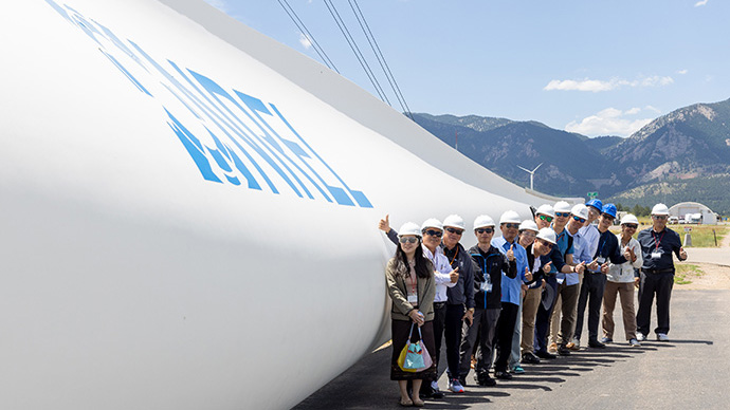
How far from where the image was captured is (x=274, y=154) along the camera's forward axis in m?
4.91

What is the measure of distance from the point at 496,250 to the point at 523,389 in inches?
63.5

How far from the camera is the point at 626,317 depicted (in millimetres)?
9836

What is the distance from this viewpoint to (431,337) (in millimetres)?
6273

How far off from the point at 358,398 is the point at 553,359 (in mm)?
3453

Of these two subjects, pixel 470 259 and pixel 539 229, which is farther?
pixel 539 229

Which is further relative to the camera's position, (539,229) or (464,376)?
(539,229)

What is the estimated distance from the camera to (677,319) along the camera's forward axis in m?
12.1

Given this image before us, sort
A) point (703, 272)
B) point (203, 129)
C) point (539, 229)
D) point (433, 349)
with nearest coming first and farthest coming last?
1. point (203, 129)
2. point (433, 349)
3. point (539, 229)
4. point (703, 272)

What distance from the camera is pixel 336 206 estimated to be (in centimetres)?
538

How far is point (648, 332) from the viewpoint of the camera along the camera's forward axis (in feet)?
33.0

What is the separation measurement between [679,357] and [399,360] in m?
4.90

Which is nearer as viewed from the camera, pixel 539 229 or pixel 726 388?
pixel 726 388

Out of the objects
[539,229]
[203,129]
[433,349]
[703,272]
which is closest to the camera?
[203,129]

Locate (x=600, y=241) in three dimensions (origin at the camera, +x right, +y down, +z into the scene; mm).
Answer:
(3688, 572, 9656)

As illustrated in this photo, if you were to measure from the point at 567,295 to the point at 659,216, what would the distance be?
2413 millimetres

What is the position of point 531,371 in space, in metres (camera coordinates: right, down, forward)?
(2.17, 2.17, 8.01)

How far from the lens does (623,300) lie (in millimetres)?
9812

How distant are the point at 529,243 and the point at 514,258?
0.70 m

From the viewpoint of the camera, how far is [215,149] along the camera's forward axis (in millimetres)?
3873

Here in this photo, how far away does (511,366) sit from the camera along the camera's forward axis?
25.8 feet

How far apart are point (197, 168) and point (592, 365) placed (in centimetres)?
676

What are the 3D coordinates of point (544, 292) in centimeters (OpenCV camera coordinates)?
(250, 121, 858)
